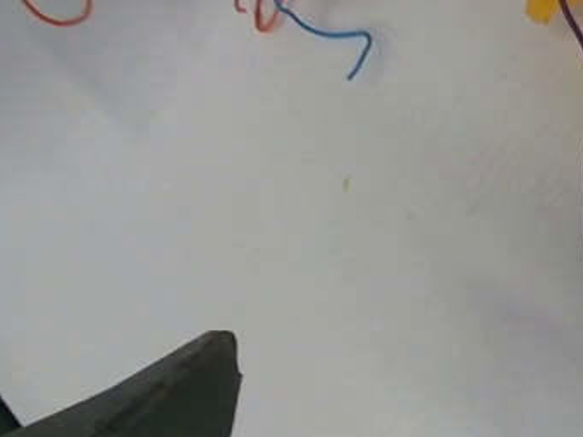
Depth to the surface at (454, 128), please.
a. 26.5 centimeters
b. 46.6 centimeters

a.

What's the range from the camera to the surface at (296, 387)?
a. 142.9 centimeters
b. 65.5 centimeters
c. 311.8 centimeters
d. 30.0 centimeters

d.

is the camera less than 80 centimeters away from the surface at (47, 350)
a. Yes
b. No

a.

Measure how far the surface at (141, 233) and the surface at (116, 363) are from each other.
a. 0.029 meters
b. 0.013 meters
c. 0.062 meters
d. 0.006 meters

c.

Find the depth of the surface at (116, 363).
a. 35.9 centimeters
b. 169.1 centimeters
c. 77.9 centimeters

a.

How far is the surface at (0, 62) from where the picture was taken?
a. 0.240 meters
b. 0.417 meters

b.

